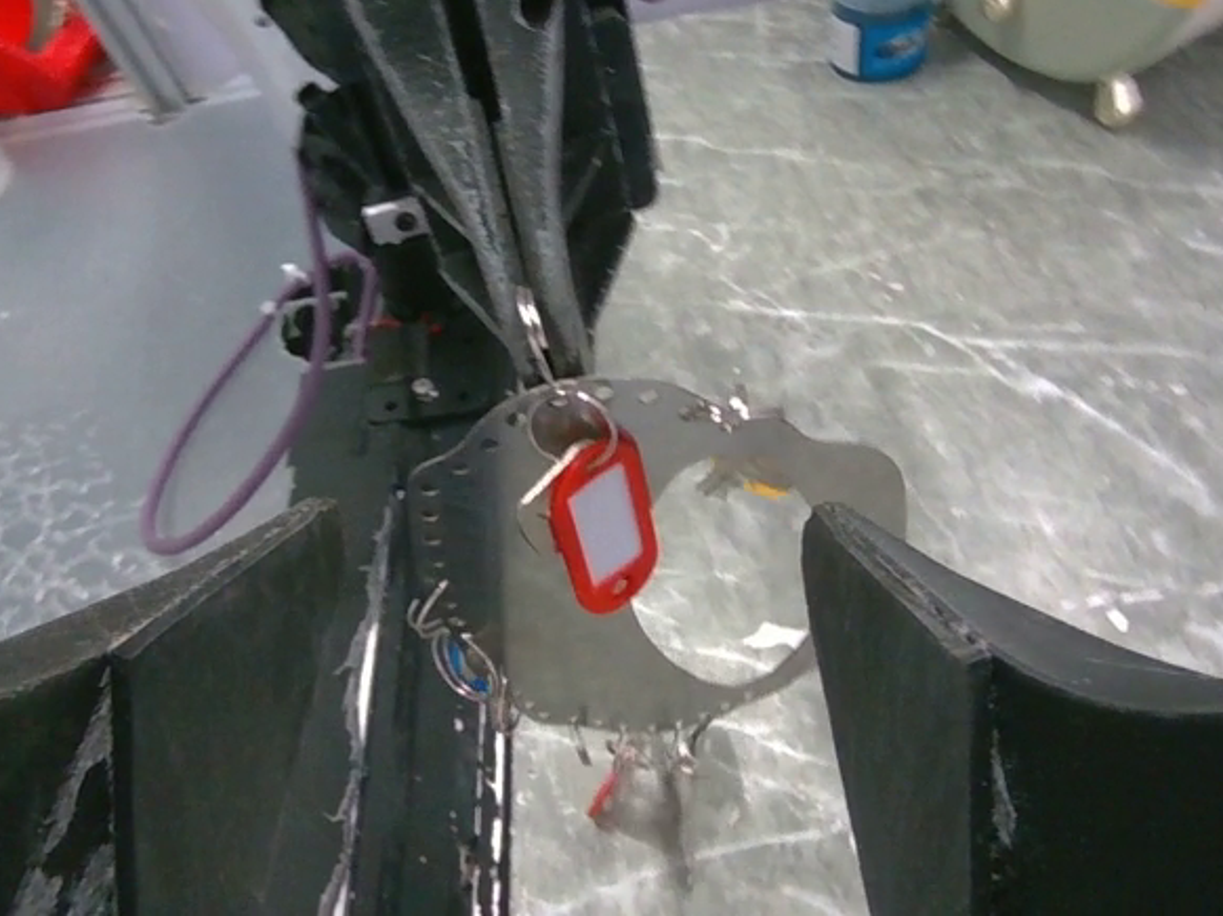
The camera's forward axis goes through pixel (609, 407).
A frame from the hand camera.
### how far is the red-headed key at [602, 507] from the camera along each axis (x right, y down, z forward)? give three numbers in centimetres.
(-0.1, 1.9, 17.6)

